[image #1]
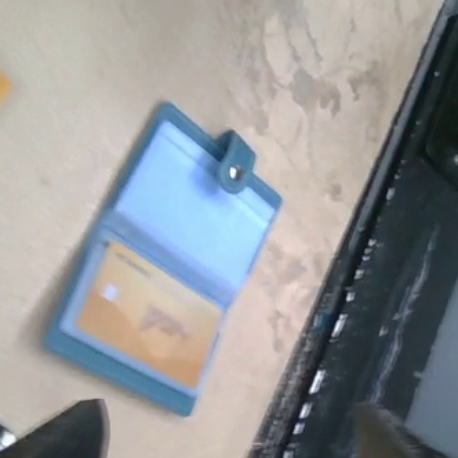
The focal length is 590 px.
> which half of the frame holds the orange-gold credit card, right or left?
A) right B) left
B)
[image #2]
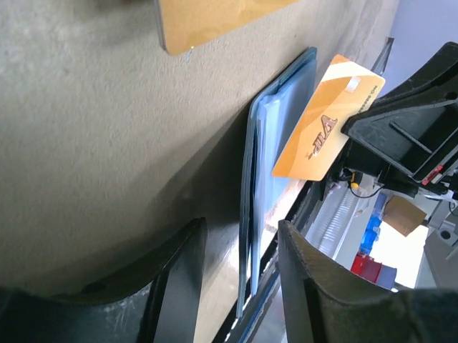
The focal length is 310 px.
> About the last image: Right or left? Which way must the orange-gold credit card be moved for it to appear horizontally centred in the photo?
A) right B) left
B)
